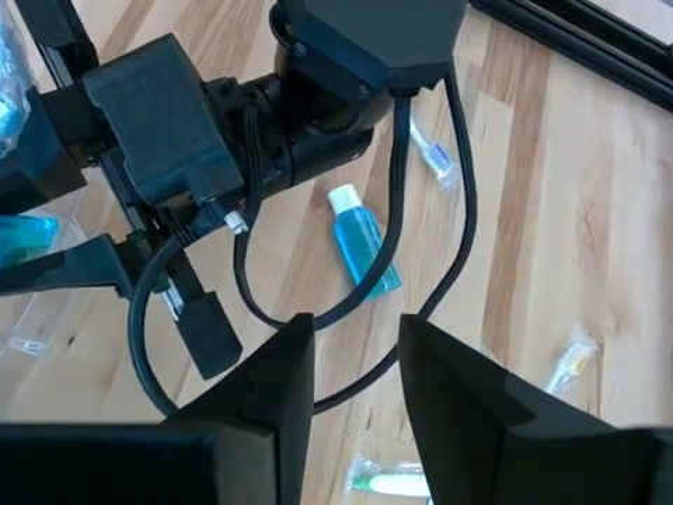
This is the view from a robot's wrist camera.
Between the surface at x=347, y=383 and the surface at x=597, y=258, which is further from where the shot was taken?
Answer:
The surface at x=597, y=258.
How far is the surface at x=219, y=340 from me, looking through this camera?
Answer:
About 18cm.
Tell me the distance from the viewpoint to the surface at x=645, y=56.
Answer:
About 56cm.
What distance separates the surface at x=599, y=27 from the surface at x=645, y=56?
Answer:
About 7cm.
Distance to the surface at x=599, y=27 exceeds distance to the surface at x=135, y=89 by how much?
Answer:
About 40cm.
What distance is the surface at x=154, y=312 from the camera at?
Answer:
About 30cm.
